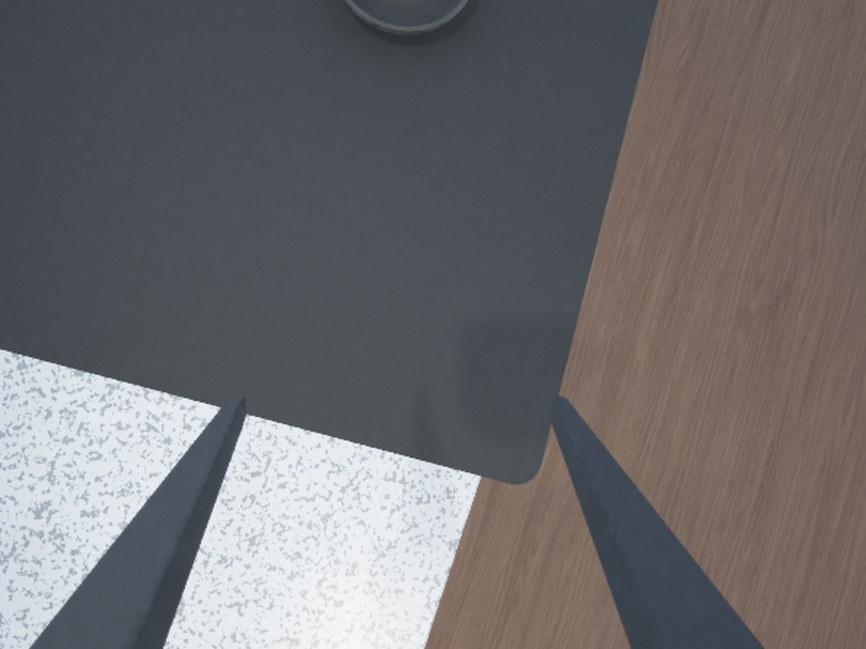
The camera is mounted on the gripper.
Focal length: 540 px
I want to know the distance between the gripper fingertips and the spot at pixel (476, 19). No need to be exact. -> approx. 14 in
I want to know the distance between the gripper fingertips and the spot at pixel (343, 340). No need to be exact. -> approx. 10 in
